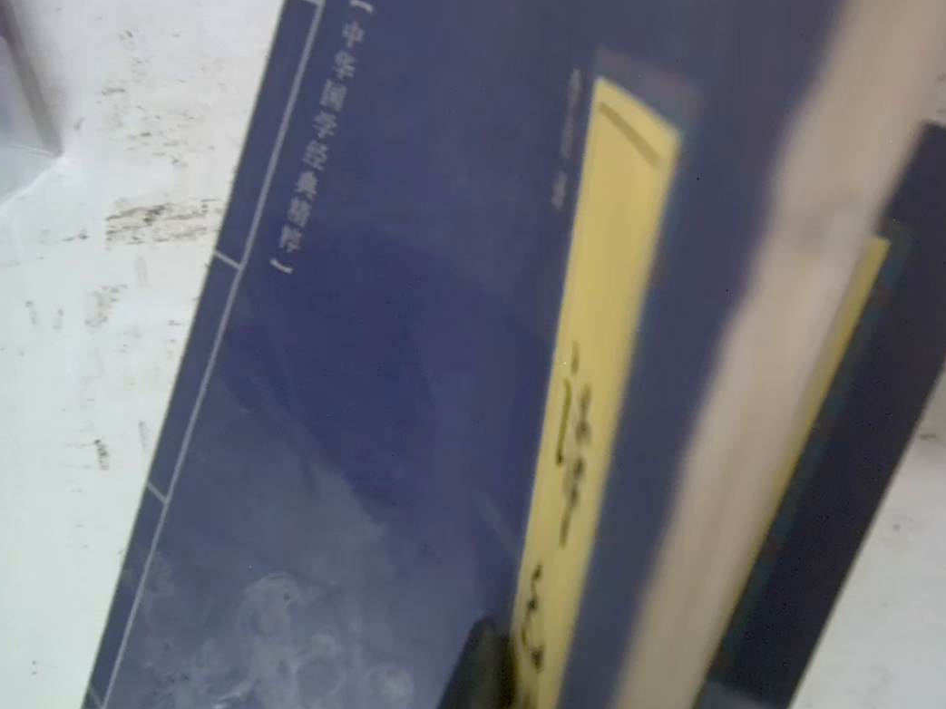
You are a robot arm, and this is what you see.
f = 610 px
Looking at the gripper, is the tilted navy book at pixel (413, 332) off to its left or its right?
left
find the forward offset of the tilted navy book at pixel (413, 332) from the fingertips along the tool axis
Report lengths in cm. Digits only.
3.5
